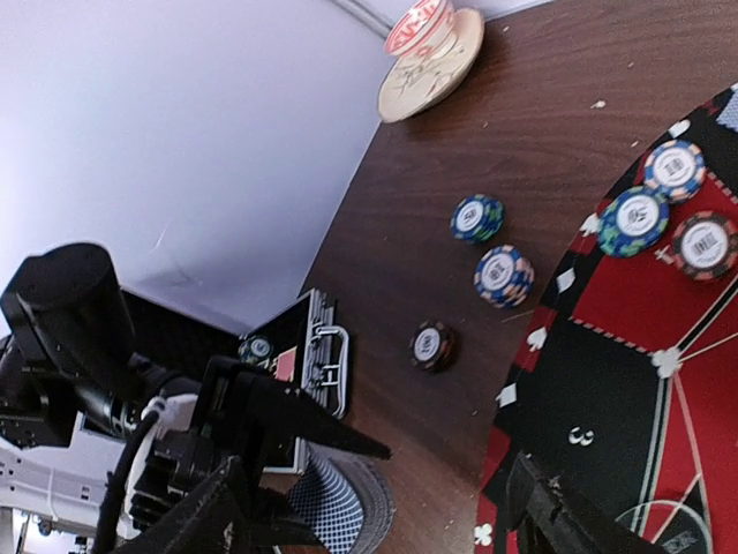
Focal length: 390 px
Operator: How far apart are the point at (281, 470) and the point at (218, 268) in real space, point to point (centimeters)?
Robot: 32.2 cm.
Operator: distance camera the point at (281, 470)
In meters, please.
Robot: 0.360 m.
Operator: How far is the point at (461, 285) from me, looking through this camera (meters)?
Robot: 0.312 m.
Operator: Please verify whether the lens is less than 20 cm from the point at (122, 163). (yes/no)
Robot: No.
